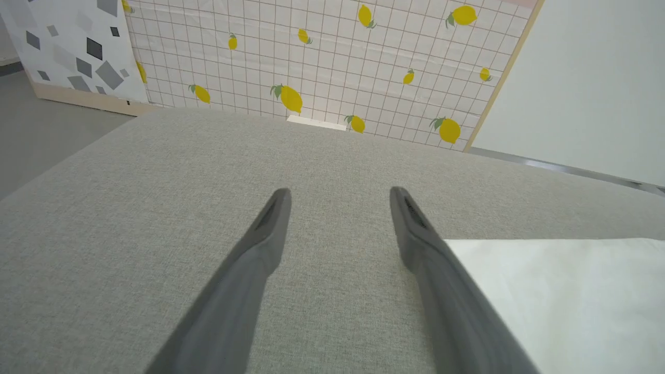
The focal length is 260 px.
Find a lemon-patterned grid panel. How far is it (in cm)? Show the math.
Position in the image: (322, 62)
Opposite edges: (146, 75), (505, 75)
Size in pixels = 505 - 146 = 359 px
True size ≈ 127.1 cm
Depth = focal length × true size / size in pixels = 260 × 127.1 / 359 = 92.1 cm
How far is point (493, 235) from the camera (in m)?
0.28
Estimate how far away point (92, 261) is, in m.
0.20
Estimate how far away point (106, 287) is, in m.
0.19
